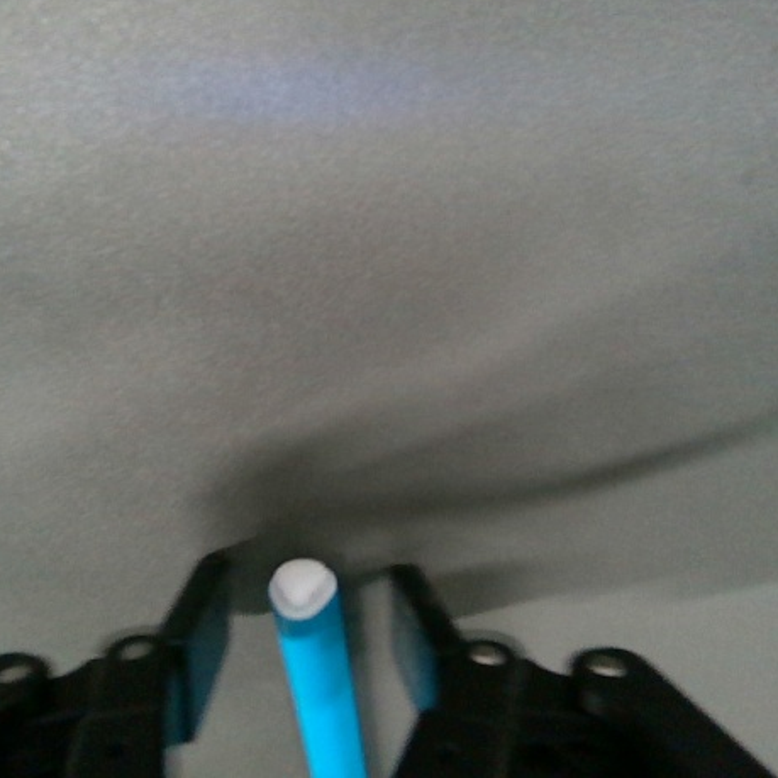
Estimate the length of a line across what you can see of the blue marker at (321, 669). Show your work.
Actual span ≈ 1.4 cm
Opposite edges: (287, 675), (349, 665)
Apparent span = √((349 − 287)² + (675 − 665)²) = 63 px
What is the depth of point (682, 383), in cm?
11.5
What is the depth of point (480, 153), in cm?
10.3
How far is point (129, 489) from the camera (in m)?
0.14
